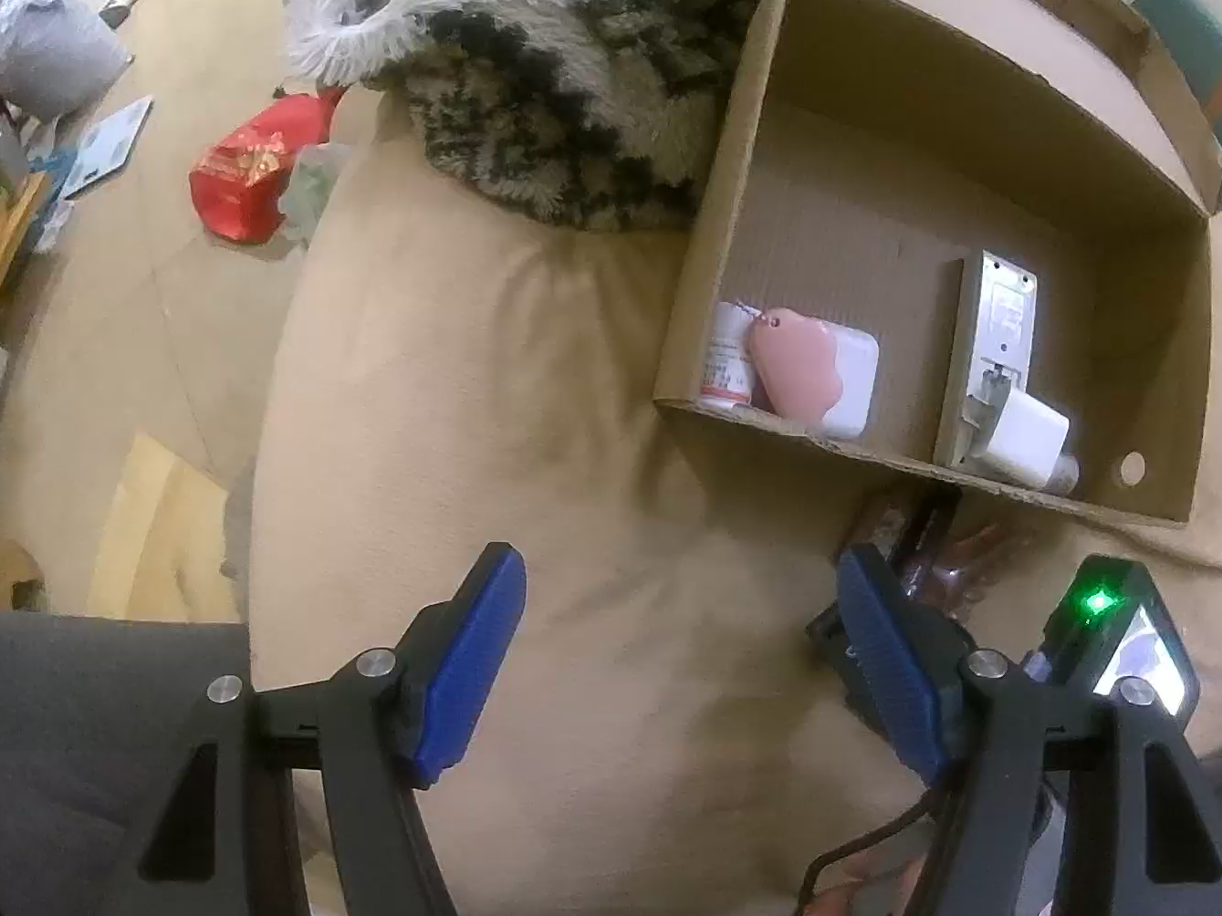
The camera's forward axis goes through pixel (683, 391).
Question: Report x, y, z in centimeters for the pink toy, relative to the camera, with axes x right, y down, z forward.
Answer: (4.6, -2.3, 23.6)

